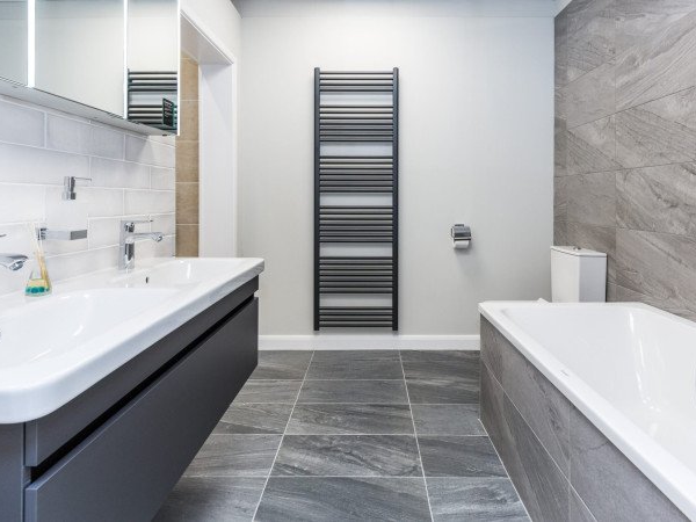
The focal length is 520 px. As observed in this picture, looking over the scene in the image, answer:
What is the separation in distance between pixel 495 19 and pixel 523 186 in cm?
119

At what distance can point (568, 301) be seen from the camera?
305 centimetres

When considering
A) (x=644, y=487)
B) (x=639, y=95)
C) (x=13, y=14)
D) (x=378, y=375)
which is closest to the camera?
(x=644, y=487)

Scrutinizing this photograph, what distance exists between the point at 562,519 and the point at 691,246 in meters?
1.34

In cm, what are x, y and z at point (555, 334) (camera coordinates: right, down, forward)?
(96, 34, 243)

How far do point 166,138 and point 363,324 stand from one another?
183 centimetres

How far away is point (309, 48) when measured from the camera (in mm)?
3693

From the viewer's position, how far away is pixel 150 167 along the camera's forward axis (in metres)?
2.43

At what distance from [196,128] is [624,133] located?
269 centimetres

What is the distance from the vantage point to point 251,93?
3692 millimetres

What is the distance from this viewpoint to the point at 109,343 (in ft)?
3.09

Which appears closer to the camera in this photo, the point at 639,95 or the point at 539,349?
the point at 539,349

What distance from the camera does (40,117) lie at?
5.26 ft

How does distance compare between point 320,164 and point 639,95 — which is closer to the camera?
point 639,95

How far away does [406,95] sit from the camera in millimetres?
3697

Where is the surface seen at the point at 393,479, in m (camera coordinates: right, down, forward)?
(0.18, 0.85, 2.02)

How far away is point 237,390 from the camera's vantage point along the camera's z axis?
1.97 m

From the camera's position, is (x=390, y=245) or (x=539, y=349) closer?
(x=539, y=349)

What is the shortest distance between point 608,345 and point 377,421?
3.72 ft

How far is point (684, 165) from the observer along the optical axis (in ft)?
7.20

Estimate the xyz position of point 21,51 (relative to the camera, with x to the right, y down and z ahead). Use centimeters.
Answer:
(-82, -53, 133)

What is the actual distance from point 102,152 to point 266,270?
188 cm

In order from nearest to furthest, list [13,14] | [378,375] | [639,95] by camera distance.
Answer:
[13,14] < [639,95] < [378,375]
